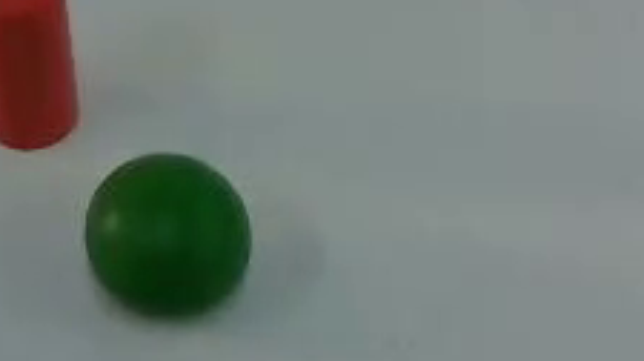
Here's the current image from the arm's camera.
**Question:** Quick one: depth of the green ball near (167, 233)? Use centimeters.
**Answer:** 44.4

**Question:** Would the green ball near (167, 233) go between two walls 8 cm apart? Yes or no?
**Answer:** yes

